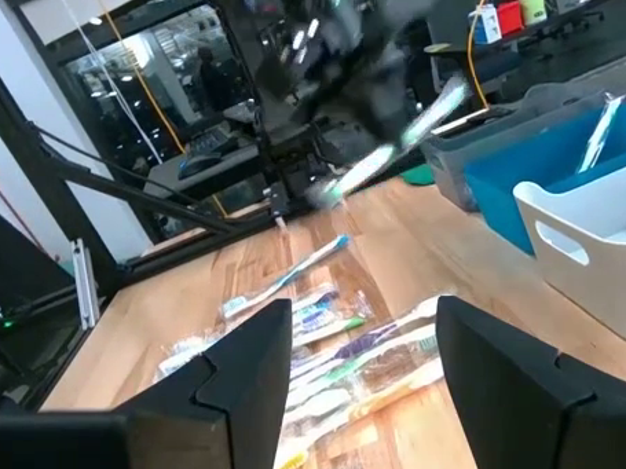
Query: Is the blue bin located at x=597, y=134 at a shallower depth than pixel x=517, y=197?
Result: Nope.
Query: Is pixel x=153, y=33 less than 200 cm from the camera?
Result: Nope.
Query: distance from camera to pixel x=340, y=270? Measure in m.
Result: 0.530 m.
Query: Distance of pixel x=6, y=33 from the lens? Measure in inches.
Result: 131.2 in.
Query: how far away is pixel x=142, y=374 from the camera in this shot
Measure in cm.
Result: 49.3 cm.
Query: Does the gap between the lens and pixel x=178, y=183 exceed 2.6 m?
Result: Nope.
